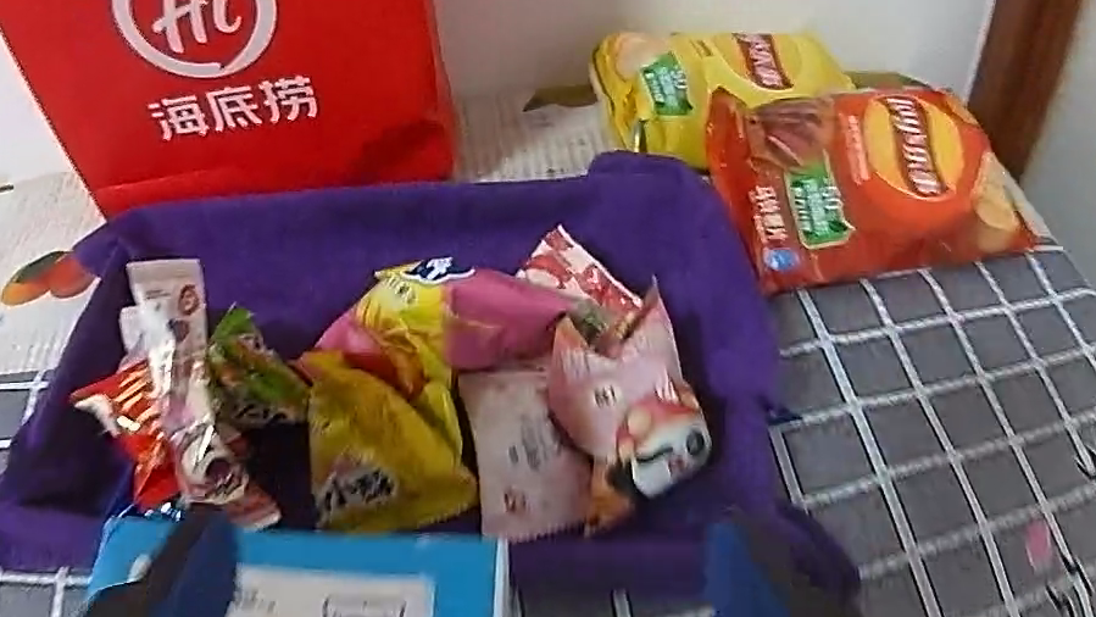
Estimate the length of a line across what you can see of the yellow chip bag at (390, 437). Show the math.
Real span ~ 6.0 cm
Opposite edges: (310, 446), (457, 431)
Apparent span = sqrt((457 - 310)**2 + (446 - 431)**2) = 148 px
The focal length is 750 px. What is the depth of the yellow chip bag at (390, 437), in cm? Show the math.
Distance = focal length * real span / apparent span = 750 * 6.0 / 148 = 30.4 cm
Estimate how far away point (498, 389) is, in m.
0.317
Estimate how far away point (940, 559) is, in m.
0.265
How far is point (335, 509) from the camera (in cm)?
29.2
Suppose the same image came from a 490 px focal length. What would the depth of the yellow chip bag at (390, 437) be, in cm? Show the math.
Distance = focal length * real span / apparent span = 490 * 6.0 / 148 = 19.9 cm
